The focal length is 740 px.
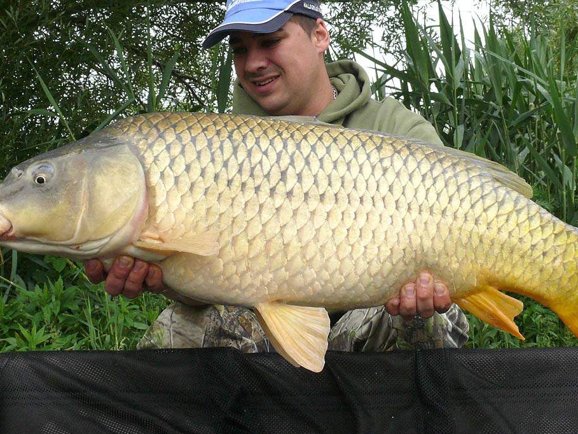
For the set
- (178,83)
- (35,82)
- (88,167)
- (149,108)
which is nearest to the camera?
(88,167)

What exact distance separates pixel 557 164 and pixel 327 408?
152cm

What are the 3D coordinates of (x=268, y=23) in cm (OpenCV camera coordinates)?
(-5, -48, 184)

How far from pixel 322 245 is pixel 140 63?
2.53 m

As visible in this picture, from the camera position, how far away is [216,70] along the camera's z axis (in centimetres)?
313

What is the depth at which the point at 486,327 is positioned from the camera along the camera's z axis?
232cm

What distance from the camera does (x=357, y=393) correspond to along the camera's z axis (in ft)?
4.94

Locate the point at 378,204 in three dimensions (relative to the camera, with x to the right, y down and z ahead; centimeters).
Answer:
(15, -2, 128)

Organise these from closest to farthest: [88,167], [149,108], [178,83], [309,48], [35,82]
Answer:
1. [88,167]
2. [309,48]
3. [149,108]
4. [35,82]
5. [178,83]

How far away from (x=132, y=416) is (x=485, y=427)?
2.32 ft

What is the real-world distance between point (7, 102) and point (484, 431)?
83.0 inches

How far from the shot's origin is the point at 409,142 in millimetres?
1349

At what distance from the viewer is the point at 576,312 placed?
1.31 metres

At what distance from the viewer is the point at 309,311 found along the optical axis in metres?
1.33

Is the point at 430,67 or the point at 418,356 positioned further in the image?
the point at 430,67

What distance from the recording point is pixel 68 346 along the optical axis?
219 cm

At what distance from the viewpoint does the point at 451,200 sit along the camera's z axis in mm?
1292

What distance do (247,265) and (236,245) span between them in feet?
0.13

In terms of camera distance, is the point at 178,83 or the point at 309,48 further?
the point at 178,83

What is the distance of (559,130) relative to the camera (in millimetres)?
2686

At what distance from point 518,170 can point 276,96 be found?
3.43 ft

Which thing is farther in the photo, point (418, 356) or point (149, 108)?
point (149, 108)

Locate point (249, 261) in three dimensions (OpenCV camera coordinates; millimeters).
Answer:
(-66, 76, 1264)
